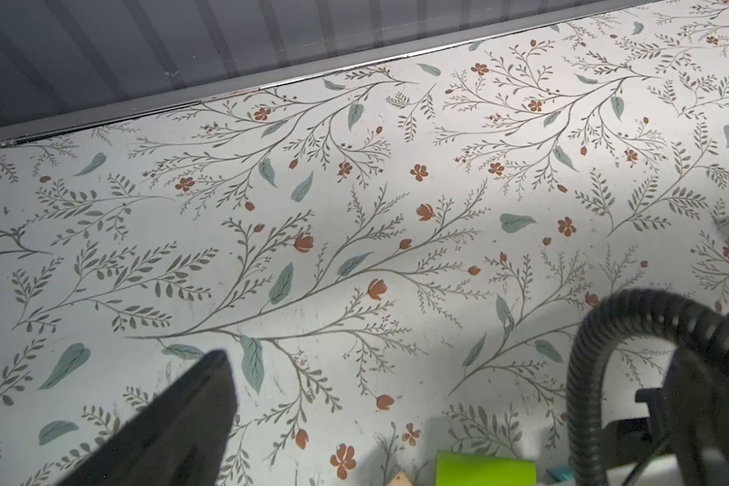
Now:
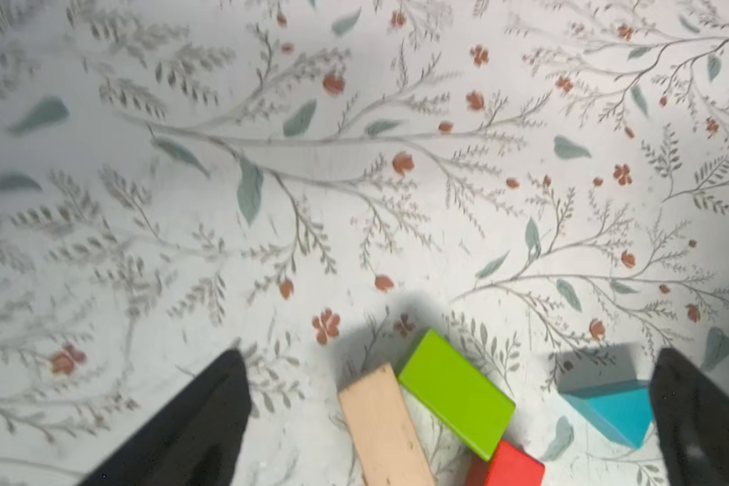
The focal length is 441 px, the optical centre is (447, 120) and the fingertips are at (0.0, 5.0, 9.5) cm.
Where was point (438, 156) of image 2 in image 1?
[405, 271]
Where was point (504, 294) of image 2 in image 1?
[492, 372]
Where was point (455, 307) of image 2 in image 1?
[452, 401]
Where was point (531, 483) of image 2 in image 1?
out of view
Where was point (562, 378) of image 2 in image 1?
[562, 431]
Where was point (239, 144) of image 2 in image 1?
[235, 325]
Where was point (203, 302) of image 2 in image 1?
[233, 478]
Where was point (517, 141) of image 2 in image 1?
[469, 232]
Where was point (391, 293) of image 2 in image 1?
[393, 409]
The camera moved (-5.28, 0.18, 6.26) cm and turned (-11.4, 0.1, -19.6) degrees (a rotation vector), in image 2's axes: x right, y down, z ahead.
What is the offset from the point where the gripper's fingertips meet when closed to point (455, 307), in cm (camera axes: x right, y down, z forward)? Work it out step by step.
Same point in image 1: (452, 401)
Lens distortion: small, but non-square pixels can throw off triangulation
Estimated depth ≈ 27.3 cm
Right of the camera ≈ 0.5 cm
Down from the camera ≈ 10.8 cm
From the fingertips = (right, down, depth) − fingertips = (0.5, 10.8, 27.3) − (0.0, 5.0, 9.5) = (0.5, 5.8, 17.8) cm
Is that point where the fingertips would close? no
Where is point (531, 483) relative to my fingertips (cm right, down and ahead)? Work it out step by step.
Same point in image 1: out of view, so can't triangulate
Estimated depth ≈ 22.3 cm
Right of the camera ≈ 4.2 cm
Down from the camera ≈ 17.2 cm
From the fingertips = (right, down, depth) − fingertips = (4.2, 17.2, 22.3) − (0.0, 5.0, 9.5) = (4.2, 12.2, 12.8) cm
Is that point where the fingertips would close? no
